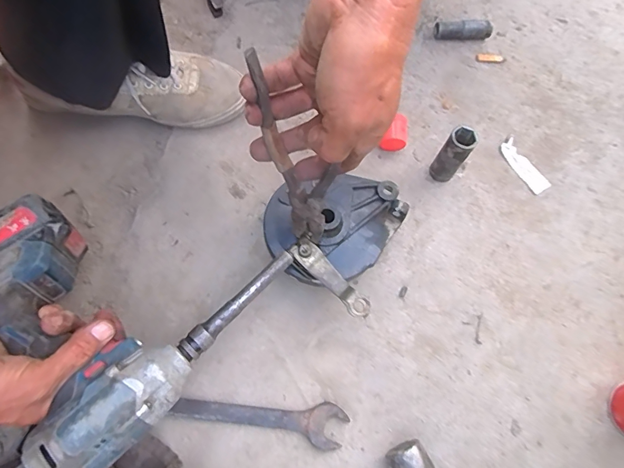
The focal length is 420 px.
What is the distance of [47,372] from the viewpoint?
318 mm

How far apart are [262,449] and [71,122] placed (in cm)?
45.4

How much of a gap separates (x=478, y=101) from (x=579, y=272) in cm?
25.3

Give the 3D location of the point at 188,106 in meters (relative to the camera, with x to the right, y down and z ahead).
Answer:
(-0.147, -0.152, 0.499)

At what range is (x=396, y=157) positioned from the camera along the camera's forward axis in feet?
1.73

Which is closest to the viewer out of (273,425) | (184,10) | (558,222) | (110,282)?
(273,425)

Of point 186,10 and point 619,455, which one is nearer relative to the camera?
point 619,455

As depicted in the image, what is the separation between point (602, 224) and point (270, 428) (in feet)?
1.50

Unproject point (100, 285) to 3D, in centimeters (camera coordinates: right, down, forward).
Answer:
(-23.3, 5.7, 46.3)

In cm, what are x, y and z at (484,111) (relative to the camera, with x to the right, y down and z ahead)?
(23.1, -16.5, 56.2)

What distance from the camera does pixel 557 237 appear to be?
50.4 cm

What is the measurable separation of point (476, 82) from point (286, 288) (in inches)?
15.42

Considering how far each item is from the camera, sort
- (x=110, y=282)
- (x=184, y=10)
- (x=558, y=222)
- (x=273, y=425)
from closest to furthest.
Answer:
(x=273, y=425) → (x=110, y=282) → (x=558, y=222) → (x=184, y=10)

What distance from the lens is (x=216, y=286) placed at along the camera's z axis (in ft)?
1.52

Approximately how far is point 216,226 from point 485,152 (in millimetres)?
351

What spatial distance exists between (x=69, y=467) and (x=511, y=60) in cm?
68.9

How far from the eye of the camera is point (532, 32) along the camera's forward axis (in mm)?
619

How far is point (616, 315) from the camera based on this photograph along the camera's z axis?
0.47 metres

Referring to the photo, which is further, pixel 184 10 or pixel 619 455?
pixel 184 10

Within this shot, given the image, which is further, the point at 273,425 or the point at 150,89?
the point at 150,89

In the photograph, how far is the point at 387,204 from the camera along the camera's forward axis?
45.6 centimetres

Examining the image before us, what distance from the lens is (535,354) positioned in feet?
1.49

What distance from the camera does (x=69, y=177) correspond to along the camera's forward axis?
50.2 cm
